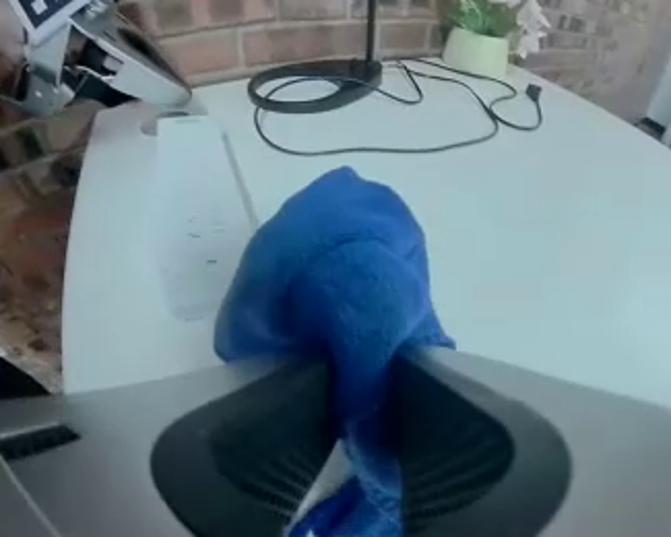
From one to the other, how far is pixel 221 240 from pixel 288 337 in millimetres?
134

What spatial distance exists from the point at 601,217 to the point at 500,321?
181 mm

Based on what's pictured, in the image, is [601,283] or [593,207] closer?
[601,283]

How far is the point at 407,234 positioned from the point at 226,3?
0.417m

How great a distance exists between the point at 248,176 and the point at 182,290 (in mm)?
117

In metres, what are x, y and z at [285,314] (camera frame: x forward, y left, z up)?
(0.109, 0.017, -0.016)

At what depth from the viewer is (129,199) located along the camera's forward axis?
24.0 centimetres

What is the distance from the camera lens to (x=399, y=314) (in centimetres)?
10.3

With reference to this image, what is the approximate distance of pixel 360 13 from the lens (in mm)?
388

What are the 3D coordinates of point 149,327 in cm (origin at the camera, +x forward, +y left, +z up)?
(17.9, 10.9, -3.9)

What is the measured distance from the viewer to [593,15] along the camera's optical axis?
0.636 metres

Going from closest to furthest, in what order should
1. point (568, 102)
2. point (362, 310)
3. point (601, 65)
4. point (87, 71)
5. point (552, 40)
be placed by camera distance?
1. point (362, 310)
2. point (87, 71)
3. point (568, 102)
4. point (552, 40)
5. point (601, 65)

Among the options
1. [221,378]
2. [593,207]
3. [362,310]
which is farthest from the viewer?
[593,207]

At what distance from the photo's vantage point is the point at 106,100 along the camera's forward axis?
0.237m

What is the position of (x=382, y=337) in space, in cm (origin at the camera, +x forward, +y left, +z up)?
(10.2, -1.5, -2.2)

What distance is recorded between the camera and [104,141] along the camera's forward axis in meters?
0.289

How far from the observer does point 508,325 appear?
184 millimetres

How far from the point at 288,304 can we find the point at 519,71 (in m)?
0.692

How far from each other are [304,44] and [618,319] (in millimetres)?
513

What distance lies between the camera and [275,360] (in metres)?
0.099

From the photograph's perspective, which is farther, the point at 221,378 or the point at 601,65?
the point at 601,65

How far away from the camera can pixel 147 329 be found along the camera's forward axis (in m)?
0.178

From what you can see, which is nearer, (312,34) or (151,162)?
(151,162)
